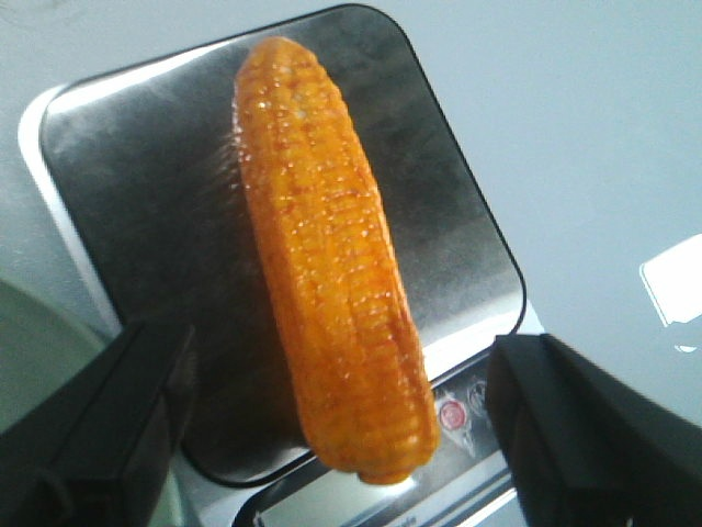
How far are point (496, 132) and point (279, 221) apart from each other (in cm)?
14.9

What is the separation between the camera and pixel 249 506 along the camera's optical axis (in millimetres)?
178

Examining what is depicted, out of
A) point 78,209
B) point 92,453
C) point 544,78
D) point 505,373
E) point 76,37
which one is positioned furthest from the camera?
point 544,78

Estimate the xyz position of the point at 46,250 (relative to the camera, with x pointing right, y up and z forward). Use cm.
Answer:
(-10.9, -0.4, 19.4)

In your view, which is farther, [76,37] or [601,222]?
[601,222]

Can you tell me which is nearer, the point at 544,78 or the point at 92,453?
the point at 92,453

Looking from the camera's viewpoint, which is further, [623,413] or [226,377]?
[226,377]

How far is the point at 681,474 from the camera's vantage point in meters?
0.064

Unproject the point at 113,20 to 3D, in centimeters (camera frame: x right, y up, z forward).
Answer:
(-9.3, 8.6, 21.3)

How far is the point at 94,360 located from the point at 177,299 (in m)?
0.078

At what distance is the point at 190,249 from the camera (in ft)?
0.567

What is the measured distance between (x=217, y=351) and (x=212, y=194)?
0.167ft

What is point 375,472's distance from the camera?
144 millimetres

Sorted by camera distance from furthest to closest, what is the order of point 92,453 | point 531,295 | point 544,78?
point 544,78 → point 531,295 → point 92,453

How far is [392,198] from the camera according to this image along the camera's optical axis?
19.7 centimetres

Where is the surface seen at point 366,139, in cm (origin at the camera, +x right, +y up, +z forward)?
(0.5, 3.6, 19.7)

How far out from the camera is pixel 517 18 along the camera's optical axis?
27.4 cm

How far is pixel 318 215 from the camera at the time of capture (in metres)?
0.148

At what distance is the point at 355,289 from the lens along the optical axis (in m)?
0.146

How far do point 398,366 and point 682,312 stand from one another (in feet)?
0.652

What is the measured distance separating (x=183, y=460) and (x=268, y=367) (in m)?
0.036

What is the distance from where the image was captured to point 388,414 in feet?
0.463

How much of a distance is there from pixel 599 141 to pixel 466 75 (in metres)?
0.078
